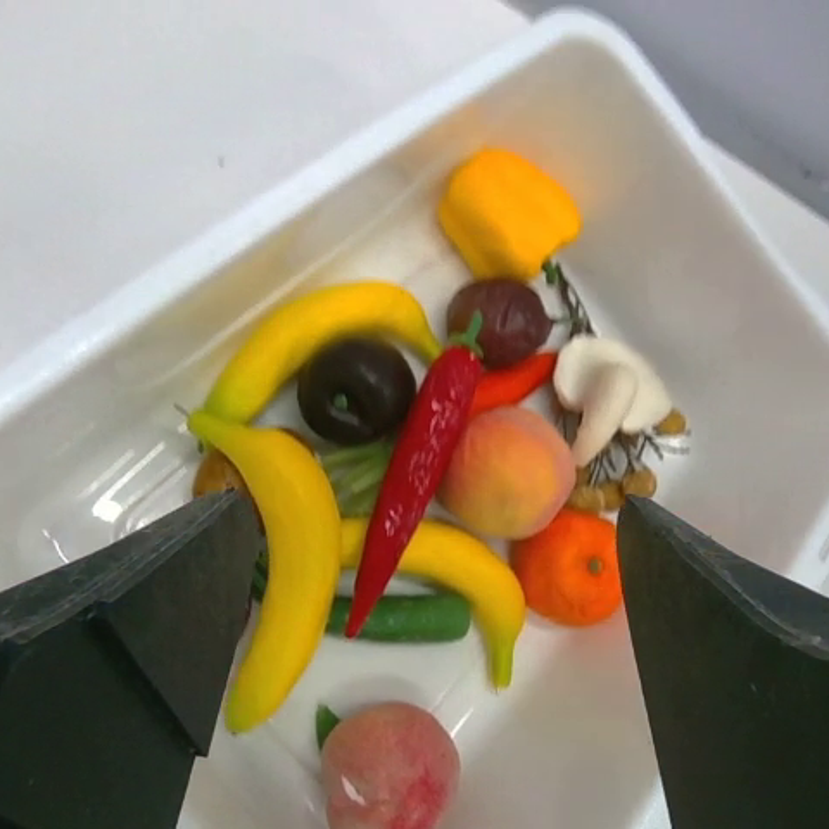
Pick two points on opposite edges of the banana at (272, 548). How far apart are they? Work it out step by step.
Physical size ≈ 12.8 cm
Endpoints: (258, 428), (290, 689)
Size in pixels = √((290 − 258)² + (689 − 428)²) = 263 px
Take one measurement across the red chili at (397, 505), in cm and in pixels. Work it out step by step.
Physical size ≈ 19.4 cm
Endpoints: (345, 624), (481, 318)
Size in pixels = √((481 − 345)² + (624 − 318)²) = 335 px
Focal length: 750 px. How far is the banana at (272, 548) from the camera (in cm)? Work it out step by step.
Depth = focal length × physical size / size in pixels = 750 × 12.8 / 263 = 36.5 cm
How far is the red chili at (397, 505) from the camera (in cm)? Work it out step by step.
Depth = focal length × physical size / size in pixels = 750 × 19.4 / 335 = 43.4 cm
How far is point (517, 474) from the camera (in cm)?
40.4
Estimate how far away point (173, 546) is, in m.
0.11
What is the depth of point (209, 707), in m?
0.12
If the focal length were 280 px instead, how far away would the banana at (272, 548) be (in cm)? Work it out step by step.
Depth = focal length × physical size / size in pixels = 280 × 12.8 / 263 = 13.6 cm
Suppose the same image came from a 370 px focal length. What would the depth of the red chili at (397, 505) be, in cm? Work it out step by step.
Depth = focal length × physical size / size in pixels = 370 × 19.4 / 335 = 21.4 cm
